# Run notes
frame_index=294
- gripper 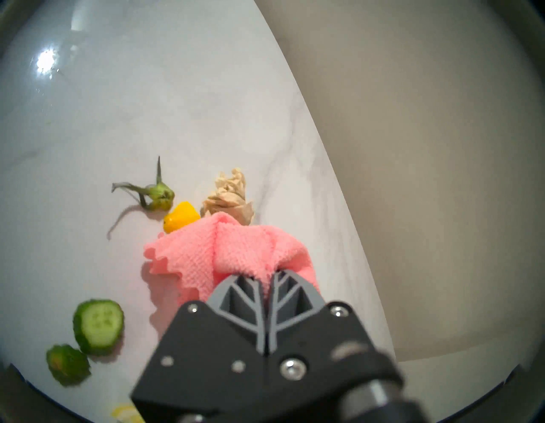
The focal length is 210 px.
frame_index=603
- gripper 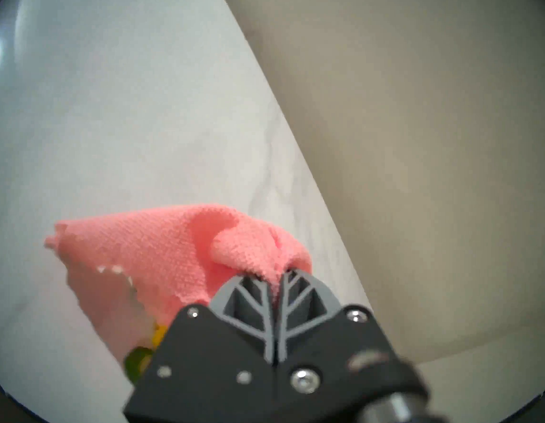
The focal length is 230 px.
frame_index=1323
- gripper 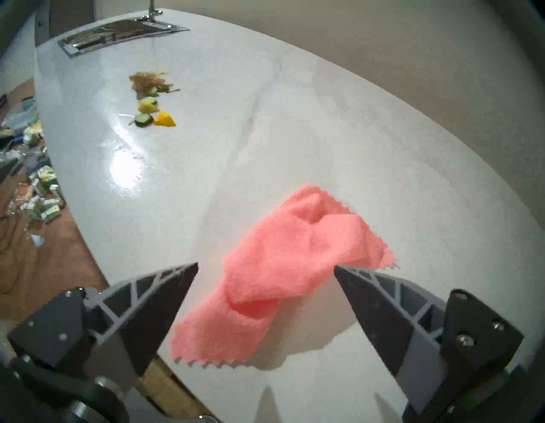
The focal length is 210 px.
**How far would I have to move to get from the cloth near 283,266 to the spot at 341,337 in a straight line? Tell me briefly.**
Best guess: 8.9 cm.

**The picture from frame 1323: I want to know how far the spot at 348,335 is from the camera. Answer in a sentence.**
The camera is 17.7 cm from the spot at 348,335.

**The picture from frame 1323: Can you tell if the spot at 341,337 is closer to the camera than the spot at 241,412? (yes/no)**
No

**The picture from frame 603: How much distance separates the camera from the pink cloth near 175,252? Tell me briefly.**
Maybe 11.9 cm.

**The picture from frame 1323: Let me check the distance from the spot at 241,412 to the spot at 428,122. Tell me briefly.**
roughly 79.8 cm

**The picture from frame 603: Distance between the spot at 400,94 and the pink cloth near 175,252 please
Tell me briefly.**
About 86.6 cm.

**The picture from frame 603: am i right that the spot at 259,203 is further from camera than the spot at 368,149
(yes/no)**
No

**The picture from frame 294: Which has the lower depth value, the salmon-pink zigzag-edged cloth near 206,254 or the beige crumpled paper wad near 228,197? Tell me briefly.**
Looks like the salmon-pink zigzag-edged cloth.

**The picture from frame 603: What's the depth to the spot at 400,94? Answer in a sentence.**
That's 70.9 cm.

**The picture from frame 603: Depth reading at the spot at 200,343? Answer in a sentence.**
The depth is 6.2 cm.

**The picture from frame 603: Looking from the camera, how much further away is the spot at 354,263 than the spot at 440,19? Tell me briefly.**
Just about 38.0 cm.

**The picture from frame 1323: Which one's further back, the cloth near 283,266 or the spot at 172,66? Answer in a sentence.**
The spot at 172,66 is the farther one.

